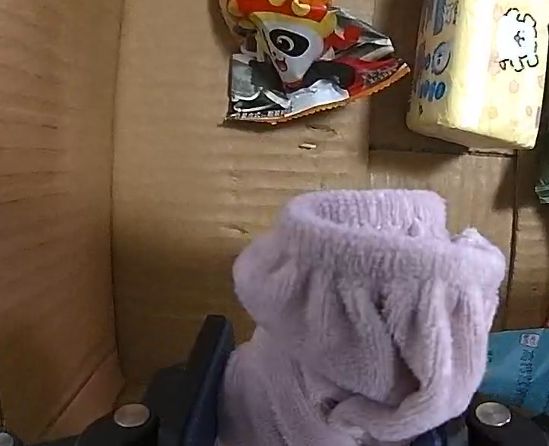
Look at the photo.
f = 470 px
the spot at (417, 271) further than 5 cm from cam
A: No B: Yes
B: Yes
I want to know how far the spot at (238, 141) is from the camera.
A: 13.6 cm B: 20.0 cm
B: 20.0 cm
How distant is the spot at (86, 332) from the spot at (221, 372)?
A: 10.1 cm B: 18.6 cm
A: 10.1 cm
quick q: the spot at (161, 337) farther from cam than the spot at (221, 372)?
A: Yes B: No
A: Yes
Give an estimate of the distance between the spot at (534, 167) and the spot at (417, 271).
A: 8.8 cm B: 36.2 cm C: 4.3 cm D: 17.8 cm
D: 17.8 cm
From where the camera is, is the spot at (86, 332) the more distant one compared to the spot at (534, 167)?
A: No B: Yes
A: No
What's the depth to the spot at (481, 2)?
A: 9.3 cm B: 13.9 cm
B: 13.9 cm
